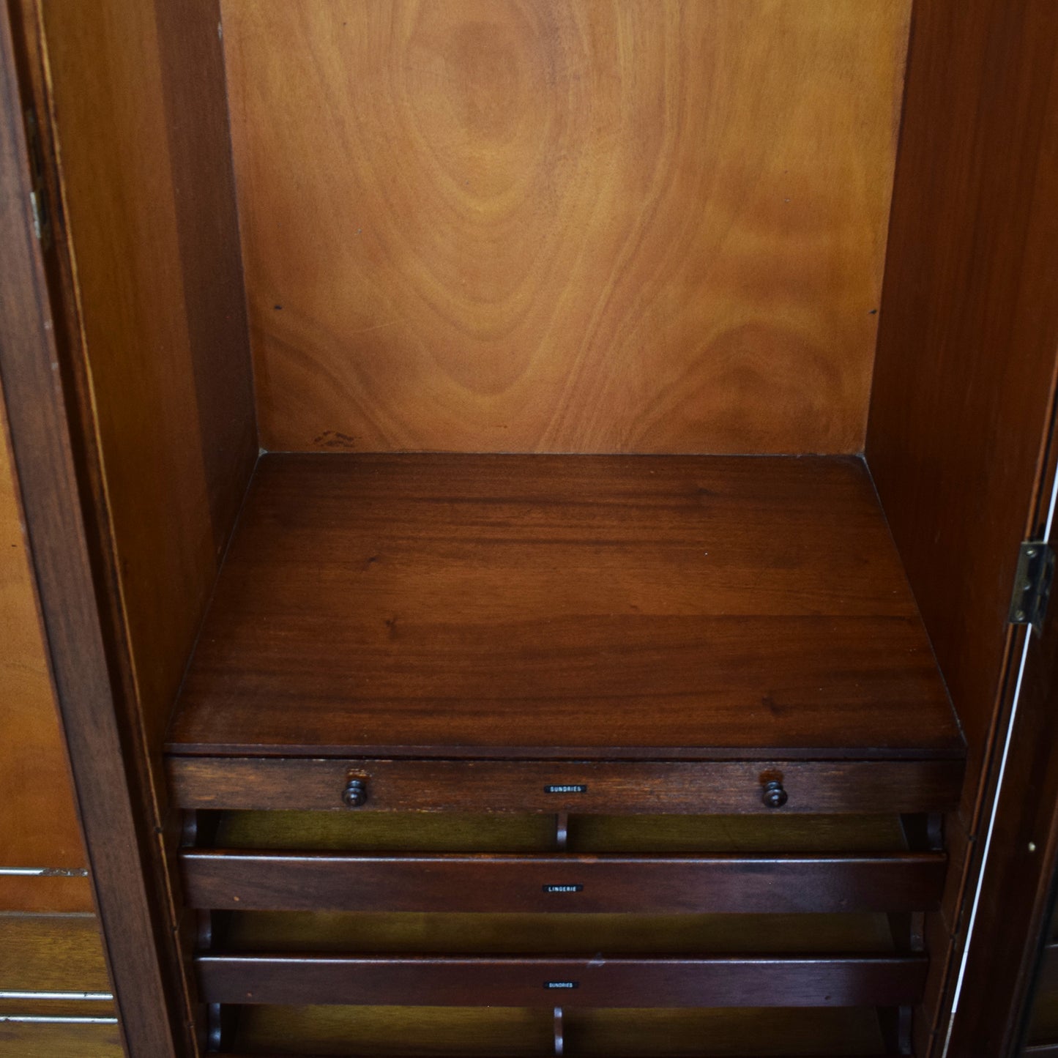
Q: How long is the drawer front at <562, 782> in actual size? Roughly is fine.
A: About 0.52 meters.
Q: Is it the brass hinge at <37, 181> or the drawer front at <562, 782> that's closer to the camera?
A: The brass hinge.
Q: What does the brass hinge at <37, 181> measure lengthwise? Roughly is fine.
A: About 0.08 meters.
